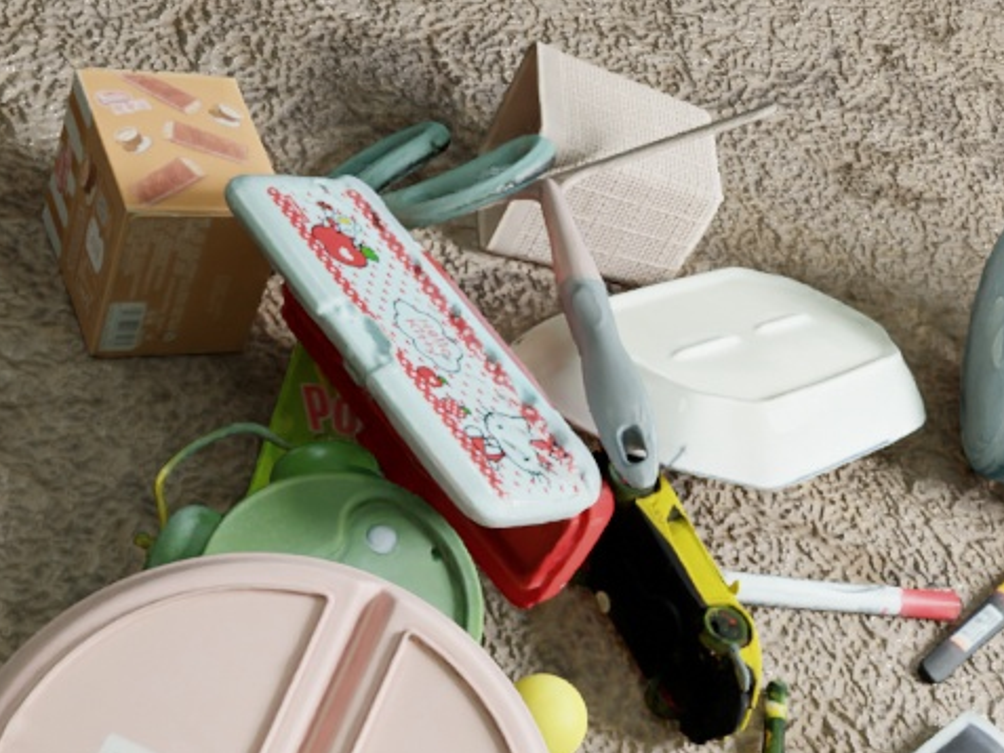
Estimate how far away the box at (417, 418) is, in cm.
83.2
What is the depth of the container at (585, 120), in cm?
105.4
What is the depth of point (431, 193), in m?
0.976
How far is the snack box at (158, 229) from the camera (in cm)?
89.7
